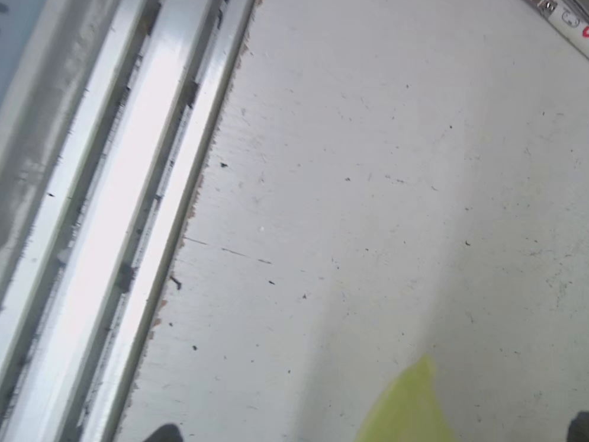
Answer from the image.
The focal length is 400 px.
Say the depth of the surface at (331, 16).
231 mm

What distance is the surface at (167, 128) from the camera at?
217 mm

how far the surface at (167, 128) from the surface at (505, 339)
214 mm

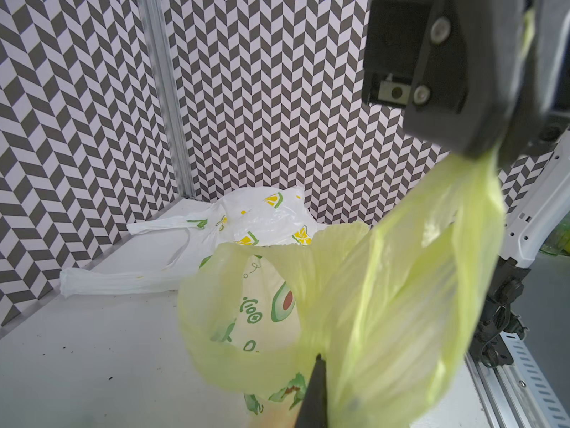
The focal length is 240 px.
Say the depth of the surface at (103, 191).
534 mm

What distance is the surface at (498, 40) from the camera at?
57 mm

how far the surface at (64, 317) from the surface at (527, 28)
580 mm

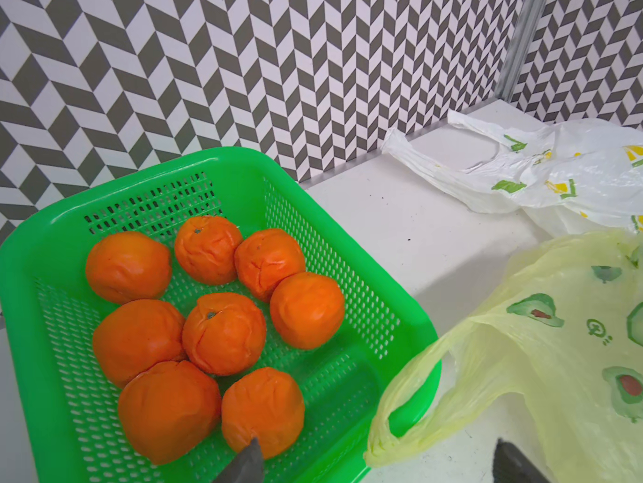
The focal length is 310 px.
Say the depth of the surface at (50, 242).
329 mm

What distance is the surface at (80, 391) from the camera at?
254 mm

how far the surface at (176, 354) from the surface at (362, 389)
178 mm

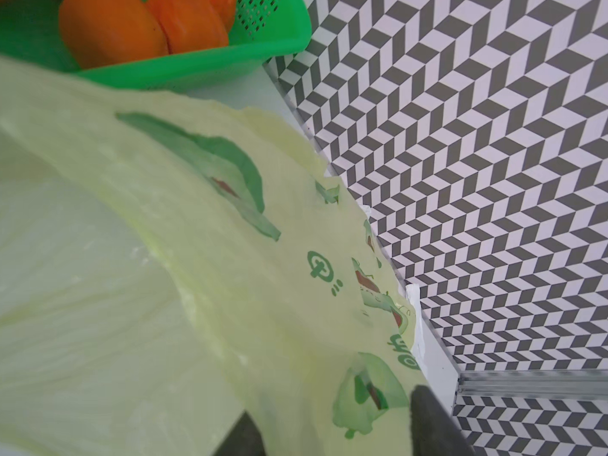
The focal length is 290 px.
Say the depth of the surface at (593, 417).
430 mm

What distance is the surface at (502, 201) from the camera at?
398 mm

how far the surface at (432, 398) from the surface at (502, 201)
412 mm

